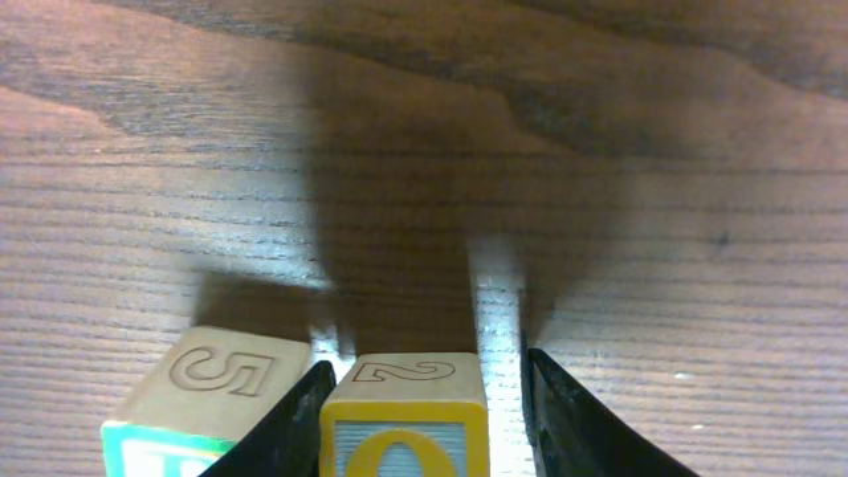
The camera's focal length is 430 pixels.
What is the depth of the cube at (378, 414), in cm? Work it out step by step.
True span: about 3.0 cm
Opposite edges: (321, 414), (486, 414)
Apparent span = 486 - 321 = 165 px
Distance = focal length * true span / apparent span = 430 * 3.0 / 165 = 7.8 cm
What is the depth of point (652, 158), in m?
0.085
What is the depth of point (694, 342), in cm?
10.0
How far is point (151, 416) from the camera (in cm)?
7.9
